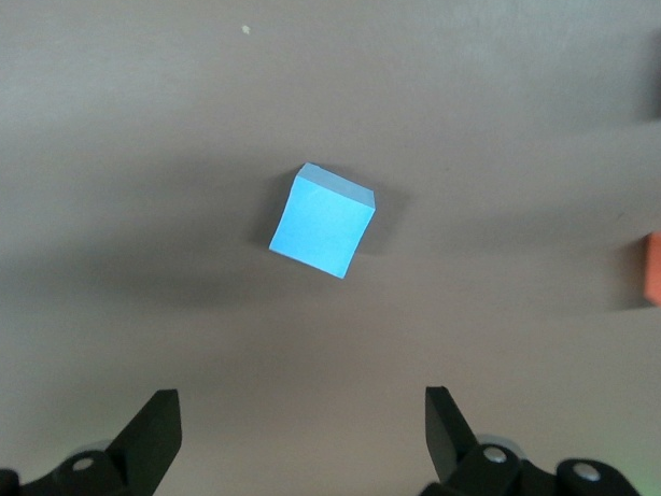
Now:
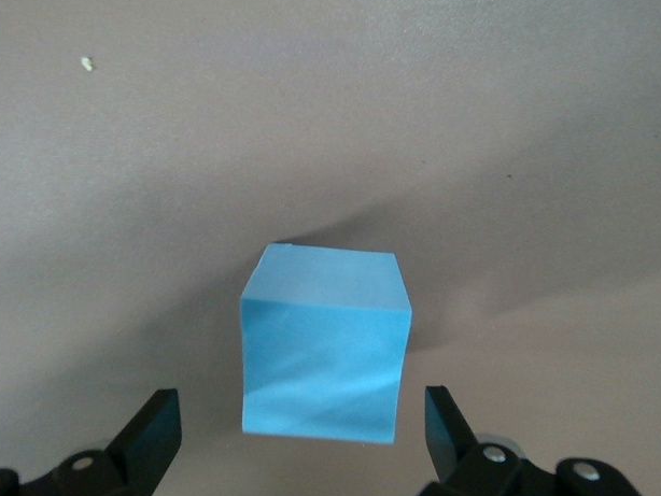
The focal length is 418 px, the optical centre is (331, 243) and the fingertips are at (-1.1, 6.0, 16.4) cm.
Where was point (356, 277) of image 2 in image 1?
[352, 190]
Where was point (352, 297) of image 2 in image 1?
[348, 195]
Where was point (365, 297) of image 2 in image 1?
[355, 196]
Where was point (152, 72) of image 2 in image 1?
[279, 43]
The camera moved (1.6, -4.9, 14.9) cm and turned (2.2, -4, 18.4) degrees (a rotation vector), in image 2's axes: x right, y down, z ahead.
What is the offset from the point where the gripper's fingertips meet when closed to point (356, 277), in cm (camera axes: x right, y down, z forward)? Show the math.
Match in image 1: (352, 190)
Lens distortion: small
Without the rotation = (352, 190) rotated by (-2.2, 4, -18.4) degrees = (365, 197)
Disparity in y = 197 - 277 = -80 px
Pixels from centre = 197 - 243 = -46 px
Depth = (focal length * move down - pixels from centre * move ahead) / disparity = (418 * (-4.9) - (-46) * 14.9) / (-80) = (-2048.2 - (-685.4)) / (-80) = -1362.8 / (-80) = 17.0 cm
Right of the camera = (x - centre x) * depth / focal length = (356 - 331) * 17.0 / 418 = 1.0 cm
Down from the camera = (y - centre y) * depth / focal length = (277 - 243) * 17.0 / 418 = 1.4 cm
Offset = (right, down, depth) - fingertips = (1.0, 1.4, 17.0) - (-1.1, 6.0, 16.4) = (2.1, -4.6, 0.6) cm
Between the fingers? no
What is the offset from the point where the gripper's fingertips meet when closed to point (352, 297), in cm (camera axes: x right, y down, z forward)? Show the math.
Match in image 1: (348, 195)
Lens distortion: small
Without the rotation = (348, 195) rotated by (-2.2, 4, -18.4) degrees = (363, 203)
Disparity in y = 203 - 297 = -94 px
Pixels from centre = 203 - 243 = -40 px
Depth = (focal length * move down - pixels from centre * move ahead) / disparity = (418 * (-4.9) - (-40) * 14.9) / (-94) = (-2048.2 - (-596)) / (-94) = -1452.2 / (-94) = 15.4 cm
Right of the camera = (x - centre x) * depth / focal length = (352 - 331) * 15.4 / 418 = 0.8 cm
Down from the camera = (y - centre y) * depth / focal length = (297 - 243) * 15.4 / 418 = 2.0 cm
Offset = (right, down, depth) - fingertips = (0.8, 2.0, 15.4) - (-1.1, 6.0, 16.4) = (1.9, -4.0, -1.0) cm
Between the fingers? no
